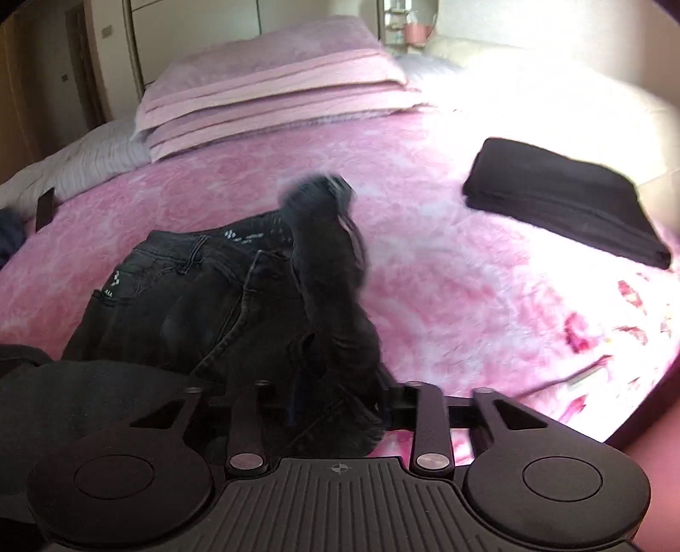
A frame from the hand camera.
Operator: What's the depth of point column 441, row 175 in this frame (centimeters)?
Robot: The depth at point column 441, row 175 is 51.1 centimeters.
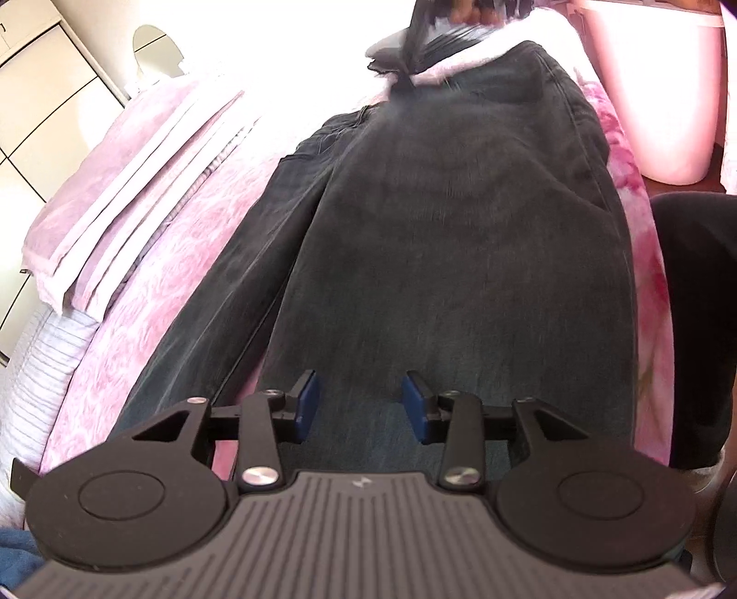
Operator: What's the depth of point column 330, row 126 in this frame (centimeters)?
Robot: The depth at point column 330, row 126 is 44.1 centimeters.
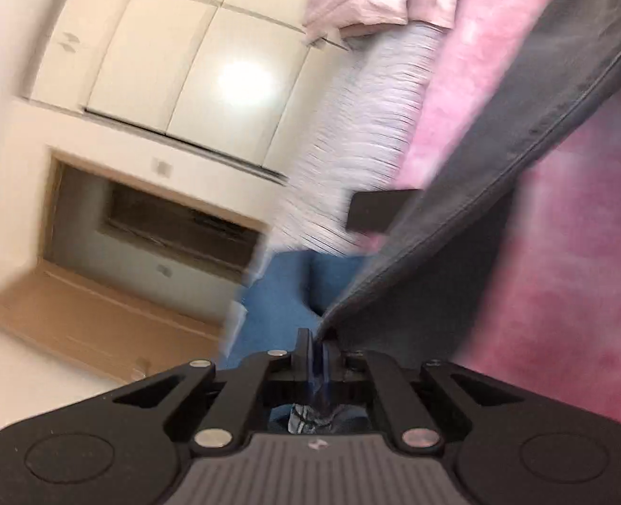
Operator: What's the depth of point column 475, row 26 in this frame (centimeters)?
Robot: The depth at point column 475, row 26 is 40.9 centimeters.
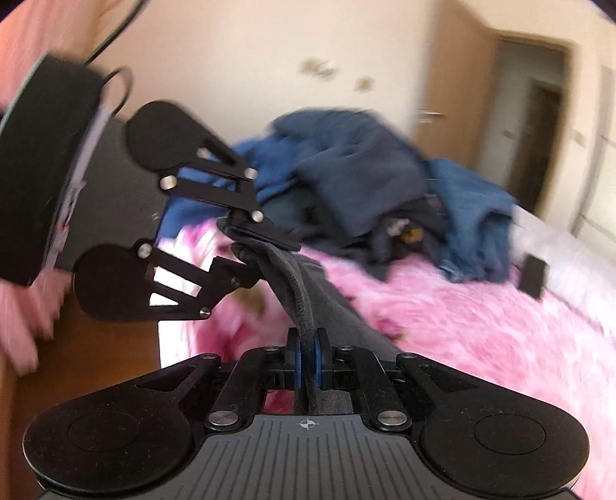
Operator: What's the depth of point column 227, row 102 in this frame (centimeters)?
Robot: The depth at point column 227, row 102 is 115.8 centimeters.
